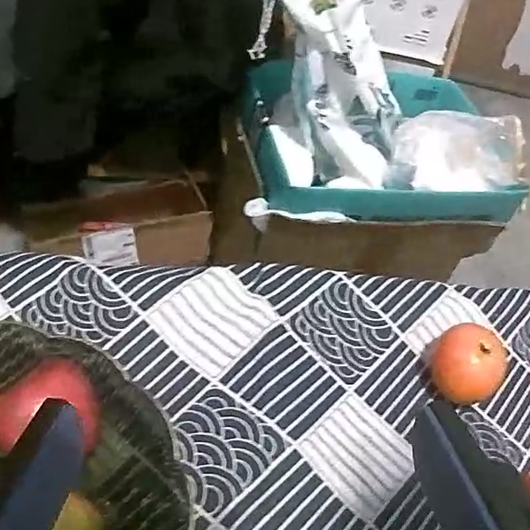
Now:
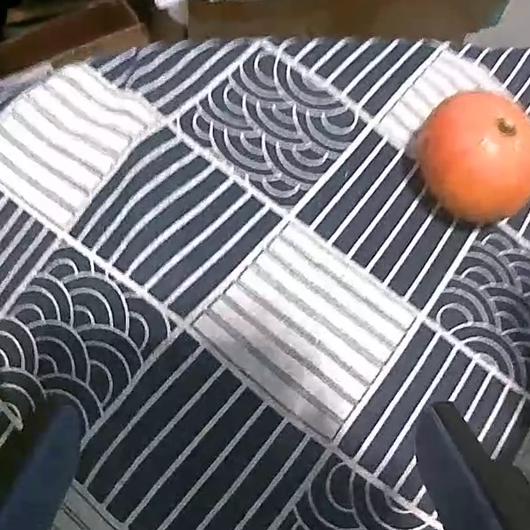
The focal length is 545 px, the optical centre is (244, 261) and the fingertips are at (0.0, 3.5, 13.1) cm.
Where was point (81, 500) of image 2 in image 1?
out of view
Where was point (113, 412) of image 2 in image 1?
[251, 490]
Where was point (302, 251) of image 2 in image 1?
[357, 411]
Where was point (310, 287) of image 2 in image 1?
[361, 433]
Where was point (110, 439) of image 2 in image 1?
[248, 505]
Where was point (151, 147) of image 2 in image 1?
[273, 336]
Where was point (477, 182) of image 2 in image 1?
[463, 381]
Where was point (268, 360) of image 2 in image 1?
[338, 471]
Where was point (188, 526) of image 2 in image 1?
out of view
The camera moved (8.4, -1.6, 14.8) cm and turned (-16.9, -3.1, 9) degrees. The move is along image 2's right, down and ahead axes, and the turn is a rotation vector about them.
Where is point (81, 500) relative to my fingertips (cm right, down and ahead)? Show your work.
Match in image 1: out of view, so can't triangulate
Depth: about 17.6 cm
Right of the camera: about -5.8 cm
Down from the camera: about 8.6 cm
From the fingertips = (right, down, depth) - fingertips = (-5.8, 8.6, 17.6) - (0.0, 3.5, 13.1) = (-5.8, 5.1, 4.5) cm
Is that point where the fingertips would close? no
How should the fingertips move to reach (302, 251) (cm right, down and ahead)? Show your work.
Match in image 1: (357, 411)
Lens distortion: too large to triangulate
Depth: about 23.5 cm
Right of the camera = (x - centre x) * depth / focal length = (302 - 244) * 23.5 / 545 = 2.5 cm
Down from the camera = (y - centre y) * depth / focal length = (251 - 261) * 23.5 / 545 = -0.4 cm
From the fingertips = (right, down, depth) - fingertips = (2.5, -0.4, 23.5) - (0.0, 3.5, 13.1) = (2.5, -3.9, 10.4) cm
Is that point where the fingertips would close? no
